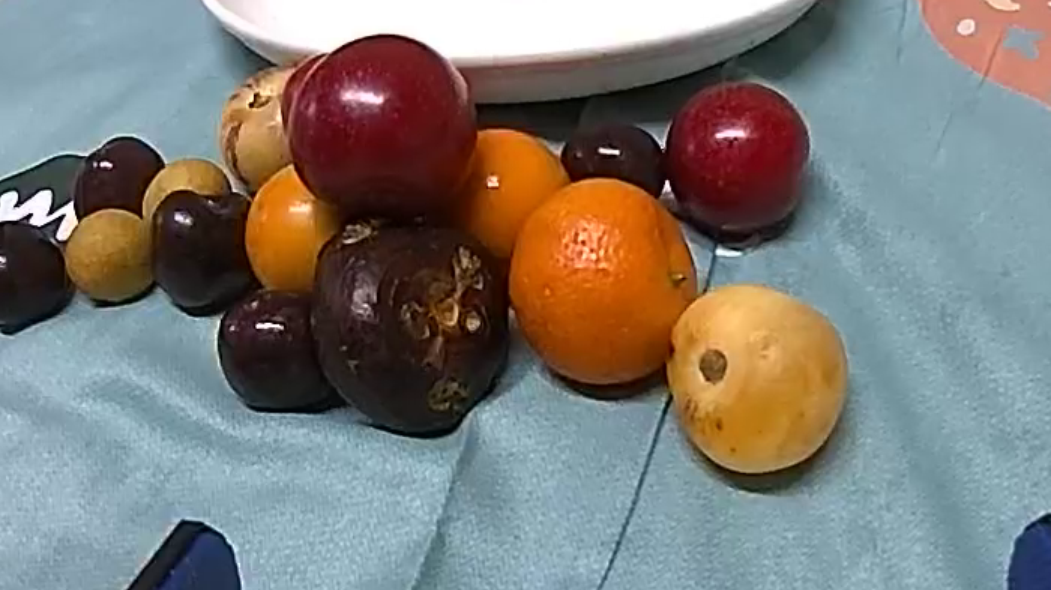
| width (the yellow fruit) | 3.6 cm. |
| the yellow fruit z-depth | 17.5 cm. |
